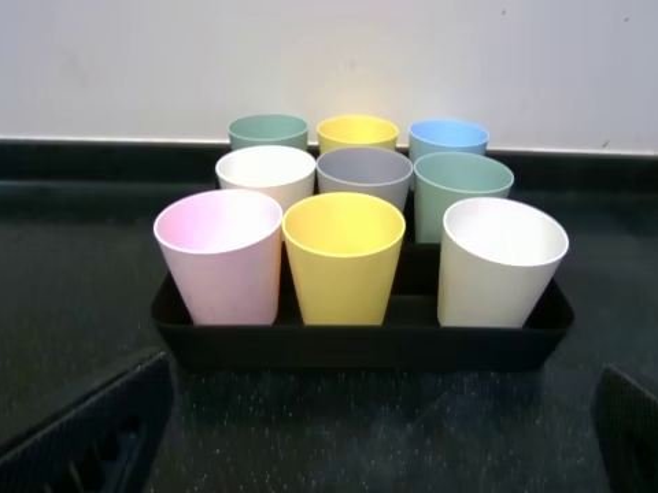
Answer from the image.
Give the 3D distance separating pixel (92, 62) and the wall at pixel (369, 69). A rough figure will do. 11 inches
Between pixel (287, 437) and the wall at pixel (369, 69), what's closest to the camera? pixel (287, 437)
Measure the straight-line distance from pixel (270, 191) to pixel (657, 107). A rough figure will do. 17 inches
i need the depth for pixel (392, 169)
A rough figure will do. 15 inches
